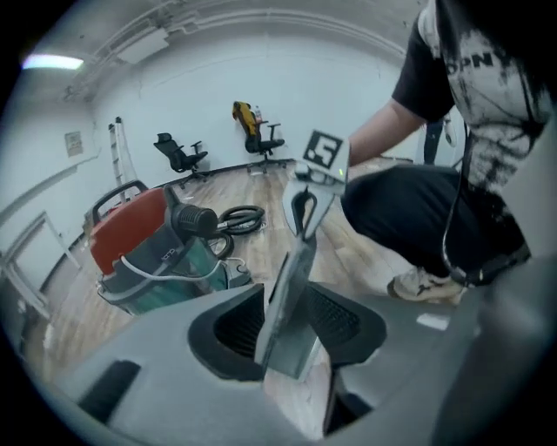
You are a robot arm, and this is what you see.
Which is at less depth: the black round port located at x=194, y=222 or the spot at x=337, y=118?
black round port located at x=194, y=222
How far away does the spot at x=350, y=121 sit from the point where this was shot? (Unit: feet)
6.8
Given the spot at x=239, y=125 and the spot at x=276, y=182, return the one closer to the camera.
spot at x=276, y=182
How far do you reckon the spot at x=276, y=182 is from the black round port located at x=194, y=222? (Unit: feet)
4.4
